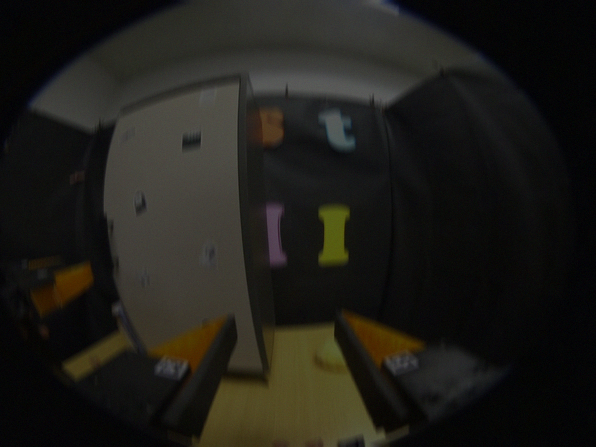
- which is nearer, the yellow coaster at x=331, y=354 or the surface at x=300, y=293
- the yellow coaster at x=331, y=354
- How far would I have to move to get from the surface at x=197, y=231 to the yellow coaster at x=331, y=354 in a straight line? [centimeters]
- 47cm
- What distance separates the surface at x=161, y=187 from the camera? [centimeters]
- 27cm
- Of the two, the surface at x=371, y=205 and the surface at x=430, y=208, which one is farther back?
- the surface at x=371, y=205
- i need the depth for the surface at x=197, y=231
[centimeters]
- 28cm
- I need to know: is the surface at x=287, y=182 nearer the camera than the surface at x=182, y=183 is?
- no
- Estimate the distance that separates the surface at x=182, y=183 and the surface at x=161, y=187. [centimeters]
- 4cm
